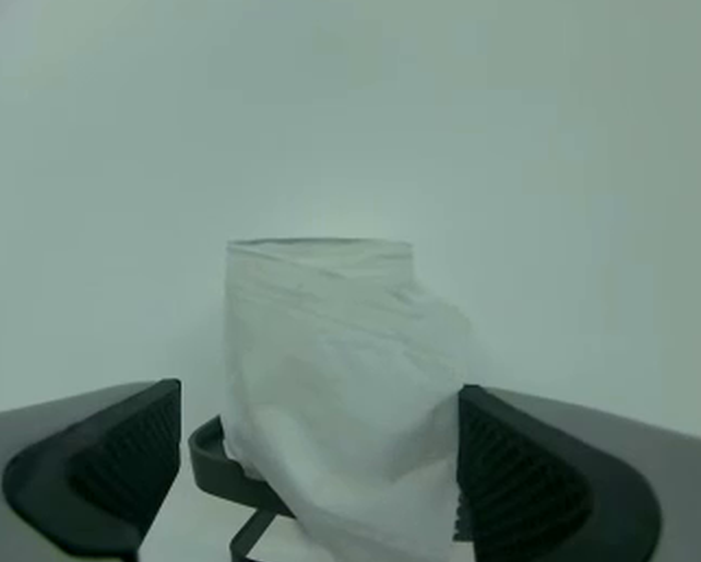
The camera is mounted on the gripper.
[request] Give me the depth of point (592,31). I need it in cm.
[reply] About 17.8 centimetres.
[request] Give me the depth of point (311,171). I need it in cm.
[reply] About 22.1 centimetres.
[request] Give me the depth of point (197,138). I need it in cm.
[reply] About 23.8 centimetres.
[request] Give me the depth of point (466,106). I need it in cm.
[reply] About 20.0 centimetres.
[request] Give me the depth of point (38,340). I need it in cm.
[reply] About 28.1 centimetres.
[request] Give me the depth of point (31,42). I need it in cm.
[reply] About 29.0 centimetres.
